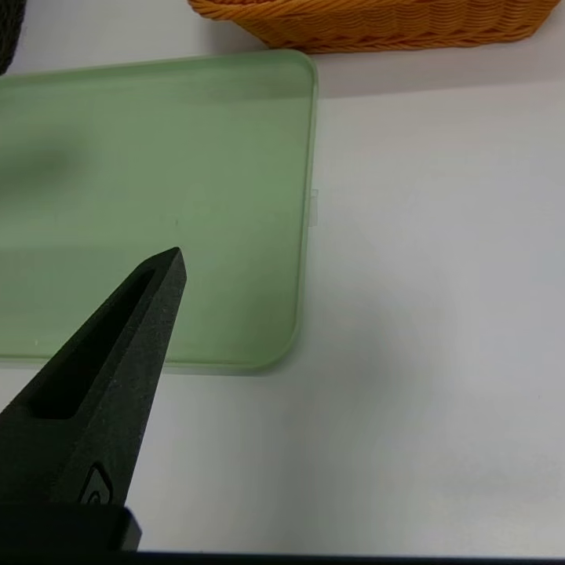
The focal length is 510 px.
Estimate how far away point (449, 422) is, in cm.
31.9
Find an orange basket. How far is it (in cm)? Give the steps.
Pixel: (316, 26)
Endpoints: (241, 26), (539, 26)
Size in pixels = 539 - 241 = 298 px
Actual size ≈ 22.6 cm
Distance = focal length × actual size / size in pixels = 510 × 22.6 / 298 = 38.7 cm
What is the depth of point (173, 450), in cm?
34.5
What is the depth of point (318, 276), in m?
0.37
